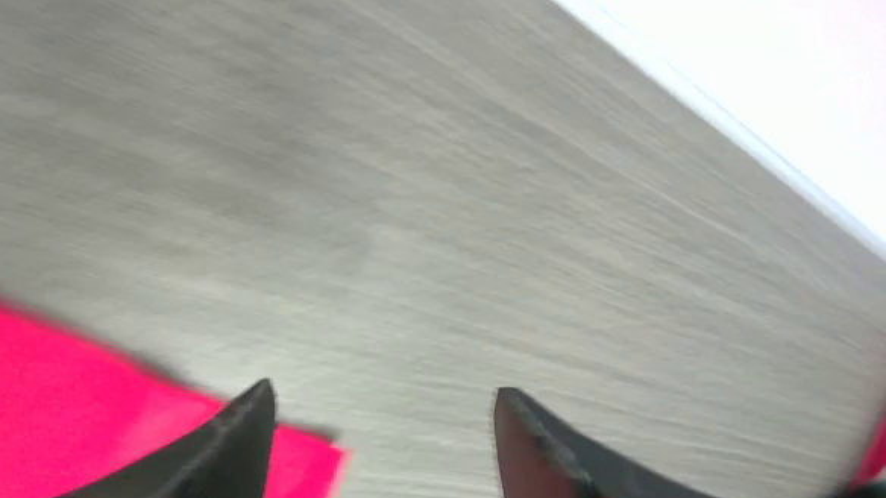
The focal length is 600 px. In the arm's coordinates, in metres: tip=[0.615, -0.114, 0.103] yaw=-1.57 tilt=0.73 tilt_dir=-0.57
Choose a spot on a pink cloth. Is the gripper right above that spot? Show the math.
Pink cloth: pixel (31, 412)
Going straight down, the gripper lands at: (292, 311)
Error right in the picture ≈ -0.087 m
Error up in the picture ≈ -0.023 m
Picture right, in the arm's axes = (cos(yaw), sin(yaw)) = (cos(-1.57), sin(-1.57)) = (0.001, -1.000)
Picture up, in the arm's axes = (-sin(yaw), cos(yaw)) = (1.000, 0.001)
Move = error right * picture right + error up * picture up = -0.087 * (0.001, -1.000) + (-0.023) * (1.000, 0.001) = (-0.023, 0.087) m
Goal = tip + move = (0.615, -0.114) + (-0.023, 0.087) = (0.592, -0.027) m
Length of the move = sqrt((-0.023)^2 + 0.087^2) = 0.090 m
Lined up (within 0.02 m)? 0.090 >= 0.02, so no
